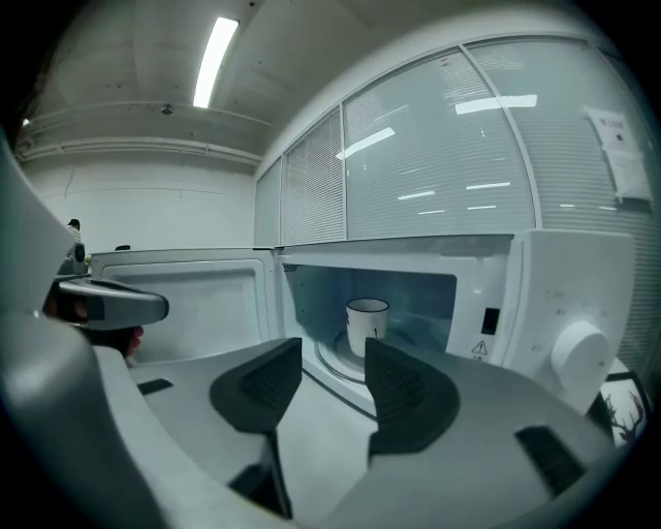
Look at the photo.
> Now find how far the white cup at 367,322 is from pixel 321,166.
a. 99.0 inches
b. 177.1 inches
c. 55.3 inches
c.
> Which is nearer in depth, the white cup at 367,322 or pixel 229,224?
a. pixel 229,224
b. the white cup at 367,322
b.
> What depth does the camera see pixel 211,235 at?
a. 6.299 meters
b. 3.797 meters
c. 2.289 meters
c.
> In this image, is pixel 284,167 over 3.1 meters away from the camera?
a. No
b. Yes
a.
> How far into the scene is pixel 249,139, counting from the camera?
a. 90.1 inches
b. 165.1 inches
a.
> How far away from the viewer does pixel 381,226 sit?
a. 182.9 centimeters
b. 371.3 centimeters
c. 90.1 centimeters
c.
